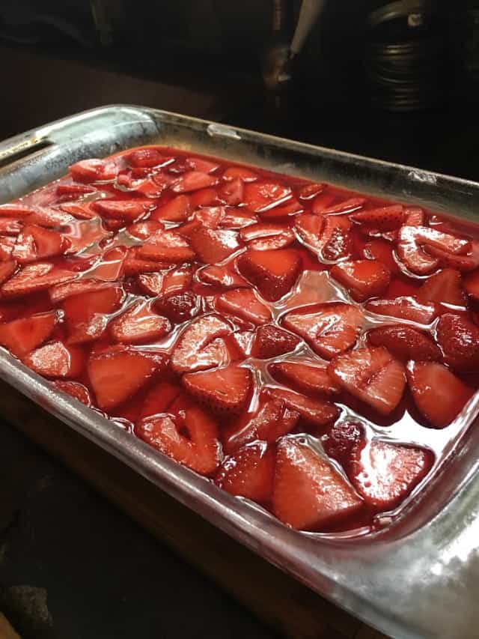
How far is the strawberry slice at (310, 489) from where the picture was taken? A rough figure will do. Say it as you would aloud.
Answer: twelve inches
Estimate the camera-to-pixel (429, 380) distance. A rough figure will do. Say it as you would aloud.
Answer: fourteen inches
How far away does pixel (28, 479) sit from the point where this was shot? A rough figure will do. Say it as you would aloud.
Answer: fourteen inches
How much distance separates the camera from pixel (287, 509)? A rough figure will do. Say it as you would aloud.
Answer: twelve inches
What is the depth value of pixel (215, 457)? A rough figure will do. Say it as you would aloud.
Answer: thirteen inches
